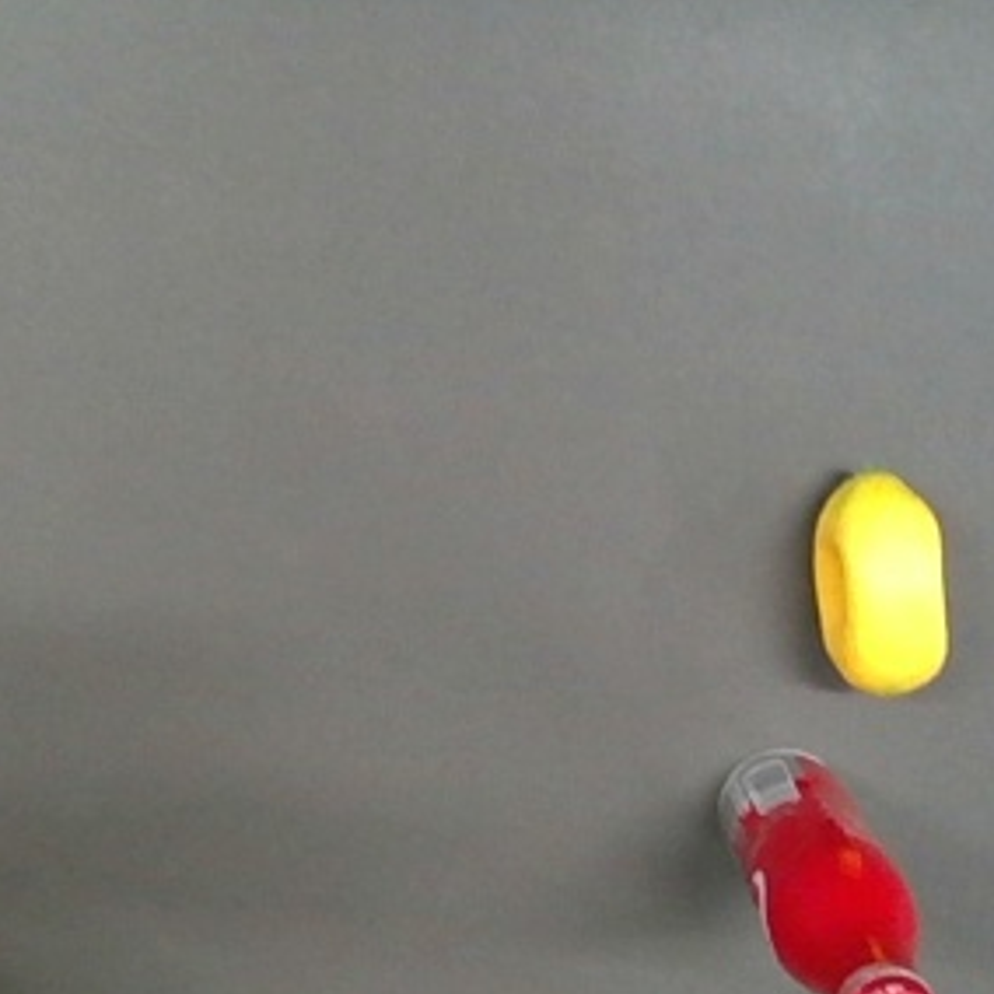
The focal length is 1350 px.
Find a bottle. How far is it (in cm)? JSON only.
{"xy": [838, 901], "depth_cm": 45.2}
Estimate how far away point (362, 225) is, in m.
0.514
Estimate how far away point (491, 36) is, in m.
0.492
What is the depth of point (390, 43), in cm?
49.4
